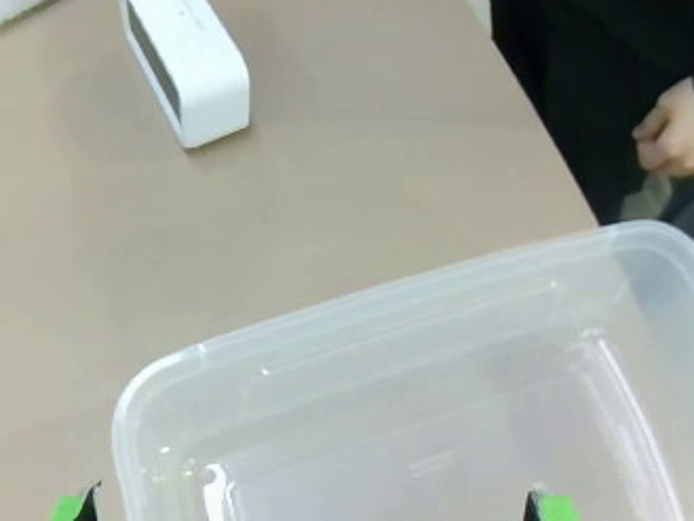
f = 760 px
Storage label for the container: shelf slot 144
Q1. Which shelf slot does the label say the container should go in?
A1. The label says it should go in shelf slot 144.

Q2. Which sits in front relative to the camera, the point at (x=515, y=22) or the point at (x=361, y=146)?
A2. the point at (x=361, y=146)

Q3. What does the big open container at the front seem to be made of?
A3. Clear plastic

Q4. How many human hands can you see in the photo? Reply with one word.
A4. One

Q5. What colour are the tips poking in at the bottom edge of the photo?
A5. The tips are bright green.

Q6. Could you estimate how far the clock located at (x=188, y=55) is from the camera? [cm]
A6. 47.3cm

